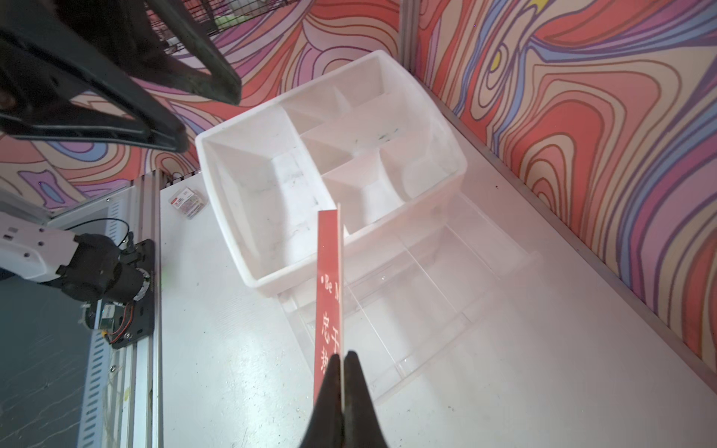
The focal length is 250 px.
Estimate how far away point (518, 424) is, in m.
0.324
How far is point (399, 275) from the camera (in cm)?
43.8
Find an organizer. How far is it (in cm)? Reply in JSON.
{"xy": [352, 142], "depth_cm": 29.8}
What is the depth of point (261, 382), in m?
0.390
